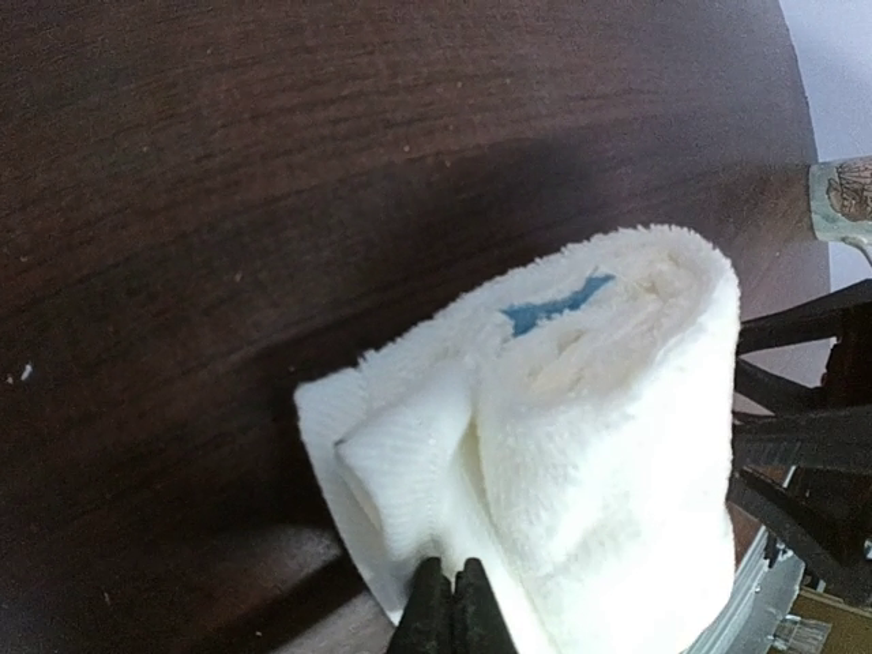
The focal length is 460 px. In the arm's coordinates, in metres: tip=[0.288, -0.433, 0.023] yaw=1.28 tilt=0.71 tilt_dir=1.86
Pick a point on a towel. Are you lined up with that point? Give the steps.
Towel: pixel (540, 432)
Spot straight below the gripper: (421, 555)
Gap right in the picture ≈ 0.002 m
Gap up in the picture ≈ 0.039 m
Picture right, in the arm's axes = (cos(yaw), sin(yaw)) = (cos(1.28), sin(1.28)) = (0.287, 0.958)
Picture up, in the arm's axes = (-sin(yaw), cos(yaw)) = (-0.958, 0.287)
Move = gap right × picture right + gap up × picture up = 0.002 × (0.287, 0.958) + 0.039 × (-0.958, 0.287) = (-0.037, 0.013) m
Target = tip + move = (0.288, -0.433) + (-0.037, 0.013) = (0.251, -0.420) m
Length of the move = √((-0.037)² + 0.013²) = 0.039 m
Lined up (within 0.02 m)? 0.039 ≥ 0.02, so no
